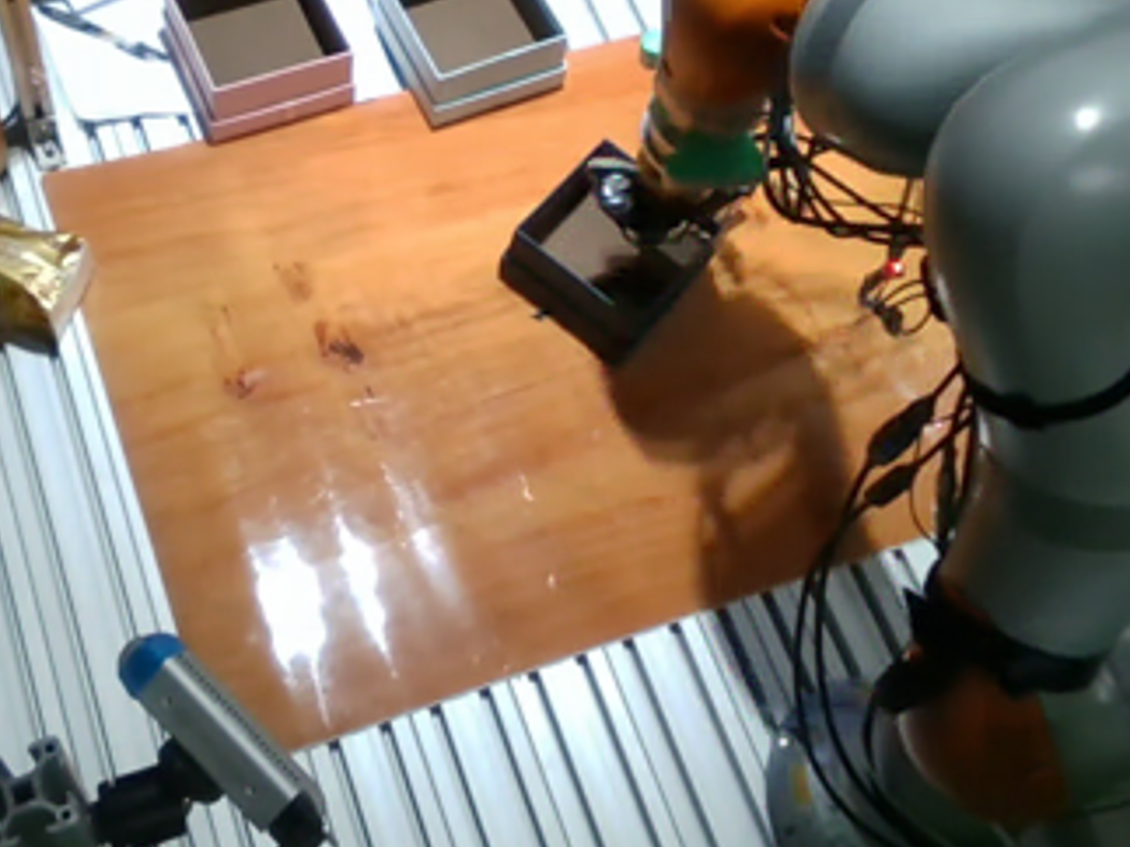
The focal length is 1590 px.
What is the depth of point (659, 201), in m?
1.388
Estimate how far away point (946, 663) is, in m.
0.949
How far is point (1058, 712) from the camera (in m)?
0.922
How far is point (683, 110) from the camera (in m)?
1.223
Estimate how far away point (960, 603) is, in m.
0.943
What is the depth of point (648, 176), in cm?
135.5
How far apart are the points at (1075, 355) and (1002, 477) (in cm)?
12.2
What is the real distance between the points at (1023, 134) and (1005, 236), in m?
0.049
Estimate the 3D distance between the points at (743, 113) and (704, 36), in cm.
10.5
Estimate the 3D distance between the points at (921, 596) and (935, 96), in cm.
30.6
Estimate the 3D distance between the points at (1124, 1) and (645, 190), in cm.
56.3
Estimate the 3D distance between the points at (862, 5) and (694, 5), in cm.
18.4
